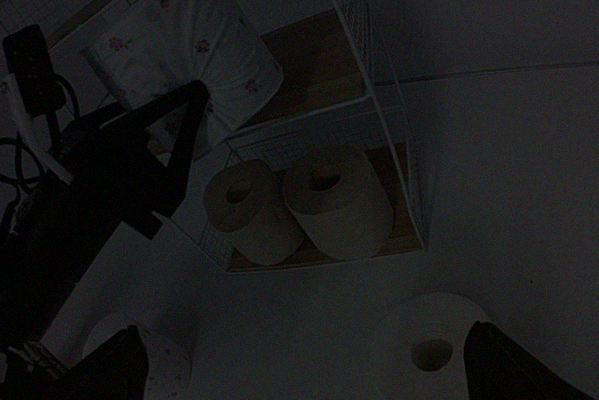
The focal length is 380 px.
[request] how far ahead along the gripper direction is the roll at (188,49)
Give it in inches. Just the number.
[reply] 6.8
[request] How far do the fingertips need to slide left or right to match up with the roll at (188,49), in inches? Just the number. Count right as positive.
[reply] -2.8
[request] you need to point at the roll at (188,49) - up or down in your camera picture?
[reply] up
